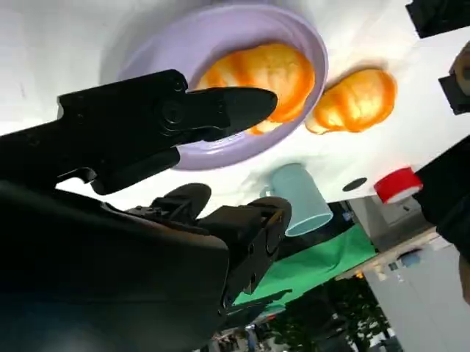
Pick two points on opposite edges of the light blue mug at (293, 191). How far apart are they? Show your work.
Actual size ≈ 11.5 cm
Opposite edges: (282, 166), (312, 230)
Size in pixels = √((312 − 282)² + (230 − 166)²) = 71 px
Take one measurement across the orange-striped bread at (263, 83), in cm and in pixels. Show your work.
Actual size ≈ 8.4 cm
Opposite edges: (228, 53), (299, 114)
Size in pixels = √((299 − 228)² + (114 − 53)²) = 94 px
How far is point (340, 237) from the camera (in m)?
1.09
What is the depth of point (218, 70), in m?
0.24
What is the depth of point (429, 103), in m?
0.43
